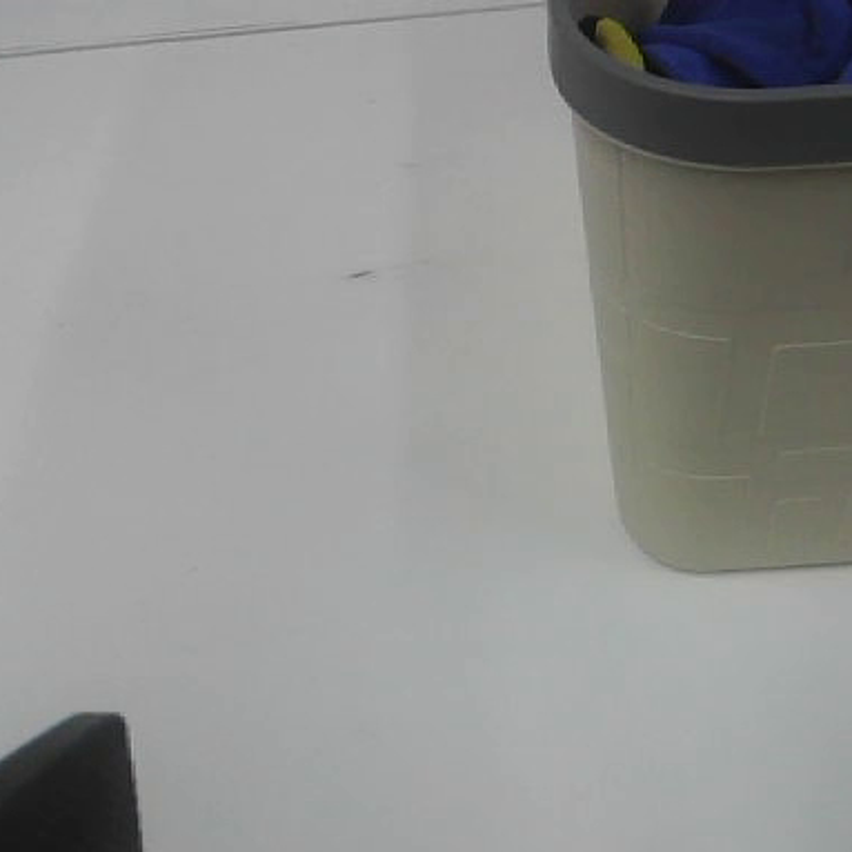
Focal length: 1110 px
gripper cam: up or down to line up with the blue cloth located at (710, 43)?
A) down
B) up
B
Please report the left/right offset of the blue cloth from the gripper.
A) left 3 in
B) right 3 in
B
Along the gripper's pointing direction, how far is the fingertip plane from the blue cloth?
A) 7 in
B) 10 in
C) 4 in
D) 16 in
D
